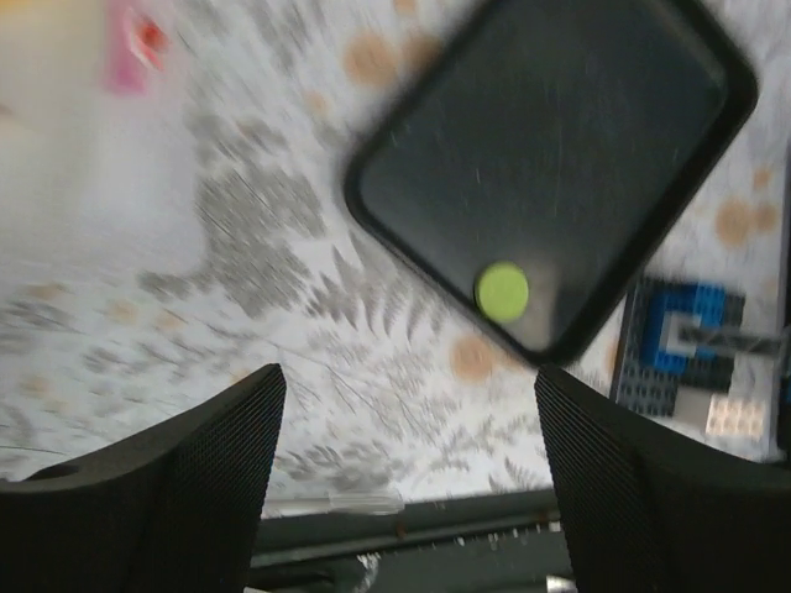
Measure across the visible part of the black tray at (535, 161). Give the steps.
Physical size ≈ 23.6 cm
Edges: (447, 49), (669, 228)
Size in the image = √((669 - 447)² + (228 - 49)²) = 285 px
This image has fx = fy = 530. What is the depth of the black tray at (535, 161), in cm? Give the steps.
Distance = focal length × physical size / size in the image = 530 × 23.6 / 285 = 43.9 cm
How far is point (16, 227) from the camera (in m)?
0.318
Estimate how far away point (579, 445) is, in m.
0.112
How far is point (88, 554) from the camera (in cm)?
6.1
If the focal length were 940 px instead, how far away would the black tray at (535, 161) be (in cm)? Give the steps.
Distance = focal length × physical size / size in the image = 940 × 23.6 / 285 = 77.8 cm
